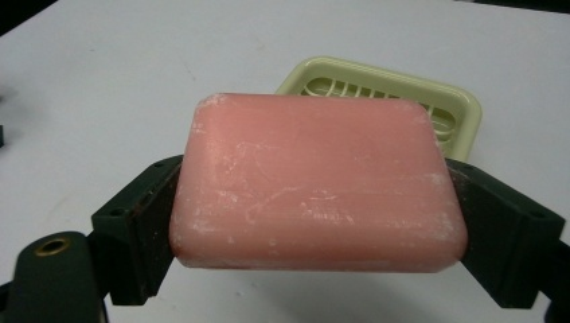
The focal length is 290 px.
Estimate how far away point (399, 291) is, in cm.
15.1
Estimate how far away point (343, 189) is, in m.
0.071
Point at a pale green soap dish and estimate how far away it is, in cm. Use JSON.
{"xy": [326, 77], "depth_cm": 21.8}
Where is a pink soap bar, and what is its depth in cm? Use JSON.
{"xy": [315, 185], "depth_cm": 7.2}
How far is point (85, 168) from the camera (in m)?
0.237
